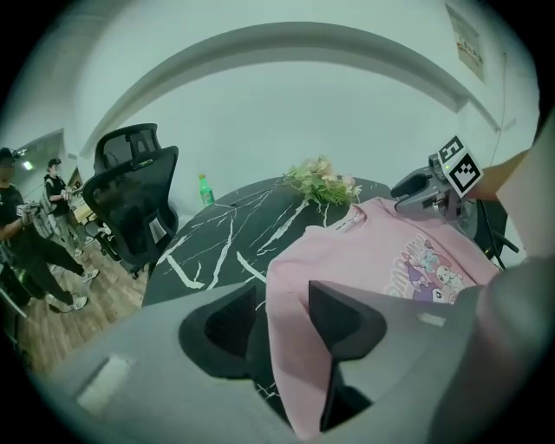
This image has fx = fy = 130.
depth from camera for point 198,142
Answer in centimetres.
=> 76.4 cm
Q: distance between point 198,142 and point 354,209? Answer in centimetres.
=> 102.8 cm
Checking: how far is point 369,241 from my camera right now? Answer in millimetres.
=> 198 mm
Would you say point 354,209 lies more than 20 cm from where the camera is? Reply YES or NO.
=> YES
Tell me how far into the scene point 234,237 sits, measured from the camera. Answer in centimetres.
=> 22.4 cm
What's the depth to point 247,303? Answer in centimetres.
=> 7.9 cm
